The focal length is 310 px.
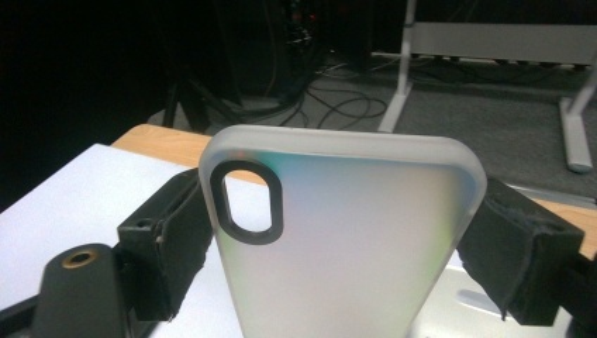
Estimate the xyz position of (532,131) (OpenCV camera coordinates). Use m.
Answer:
(1.056, -0.165, 1.364)

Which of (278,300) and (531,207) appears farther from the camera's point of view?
(278,300)

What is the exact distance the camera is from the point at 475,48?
138.1 centimetres

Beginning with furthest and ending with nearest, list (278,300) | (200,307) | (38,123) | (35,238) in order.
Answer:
(38,123) → (35,238) → (200,307) → (278,300)

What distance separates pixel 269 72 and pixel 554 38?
1239 mm

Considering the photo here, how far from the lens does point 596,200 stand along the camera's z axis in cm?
106.6

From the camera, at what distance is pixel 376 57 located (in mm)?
2037

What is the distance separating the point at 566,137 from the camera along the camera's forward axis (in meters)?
1.264

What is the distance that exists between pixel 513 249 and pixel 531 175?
142.2 centimetres

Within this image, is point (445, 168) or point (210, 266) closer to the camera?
point (445, 168)

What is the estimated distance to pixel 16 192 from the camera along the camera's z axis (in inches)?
40.12

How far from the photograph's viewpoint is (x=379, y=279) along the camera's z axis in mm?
91

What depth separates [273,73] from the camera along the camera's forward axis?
1.514 m

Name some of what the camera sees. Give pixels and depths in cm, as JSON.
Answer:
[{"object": "frosted white phone case", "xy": [352, 247], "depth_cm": 8.4}]

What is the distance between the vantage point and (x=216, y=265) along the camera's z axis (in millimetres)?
347

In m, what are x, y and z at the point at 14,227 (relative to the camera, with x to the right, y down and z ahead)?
(-0.398, 0.083, 0.428)

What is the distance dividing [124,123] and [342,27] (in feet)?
4.093

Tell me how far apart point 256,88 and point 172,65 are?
0.459m
